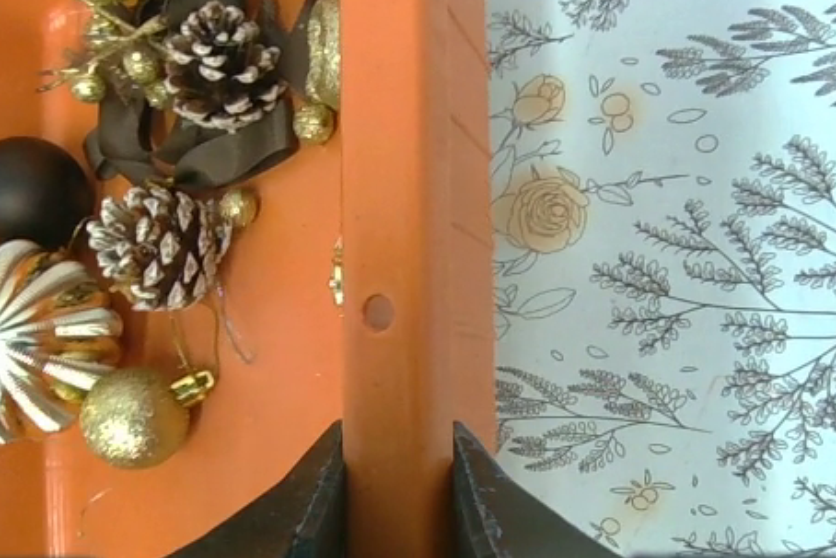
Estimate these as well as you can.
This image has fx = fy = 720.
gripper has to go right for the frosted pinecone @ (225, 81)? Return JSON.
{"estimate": false}
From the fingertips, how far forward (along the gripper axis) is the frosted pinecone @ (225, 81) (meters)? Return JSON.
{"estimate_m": 0.141}
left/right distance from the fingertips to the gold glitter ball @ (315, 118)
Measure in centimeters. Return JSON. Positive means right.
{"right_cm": -2.6}
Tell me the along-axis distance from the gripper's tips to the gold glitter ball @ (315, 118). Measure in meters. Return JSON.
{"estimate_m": 0.129}
